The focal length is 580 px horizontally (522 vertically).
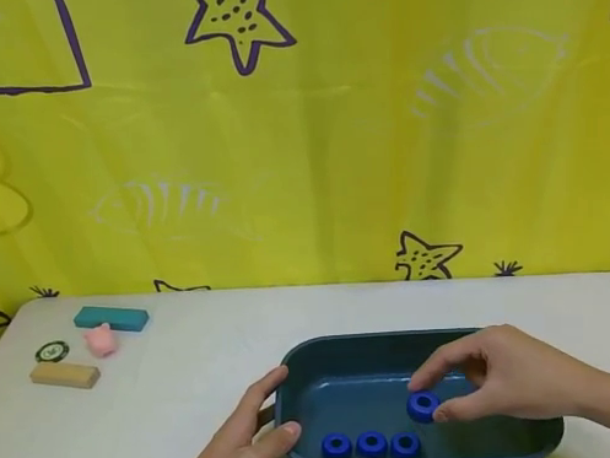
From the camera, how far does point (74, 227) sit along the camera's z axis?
0.70 meters

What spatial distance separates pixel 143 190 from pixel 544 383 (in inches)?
18.16

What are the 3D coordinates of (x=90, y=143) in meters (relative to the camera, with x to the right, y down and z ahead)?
(-0.222, -0.097, 0.610)

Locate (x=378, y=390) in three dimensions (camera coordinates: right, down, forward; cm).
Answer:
(7.5, 18.3, 57.3)

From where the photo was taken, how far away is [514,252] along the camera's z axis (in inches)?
28.24

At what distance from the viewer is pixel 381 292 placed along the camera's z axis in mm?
720

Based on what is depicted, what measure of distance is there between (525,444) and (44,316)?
593 mm

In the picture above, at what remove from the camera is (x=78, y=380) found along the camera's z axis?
0.64 m

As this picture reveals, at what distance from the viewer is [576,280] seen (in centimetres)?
71.1

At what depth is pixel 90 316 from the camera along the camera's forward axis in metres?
0.72

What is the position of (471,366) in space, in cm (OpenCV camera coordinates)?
(14.3, 13.1, 48.8)

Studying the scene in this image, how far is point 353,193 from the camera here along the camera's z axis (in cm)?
66.3

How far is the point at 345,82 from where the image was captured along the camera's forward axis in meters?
0.57

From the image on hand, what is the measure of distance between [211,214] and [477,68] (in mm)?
329

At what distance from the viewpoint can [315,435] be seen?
55.0 centimetres
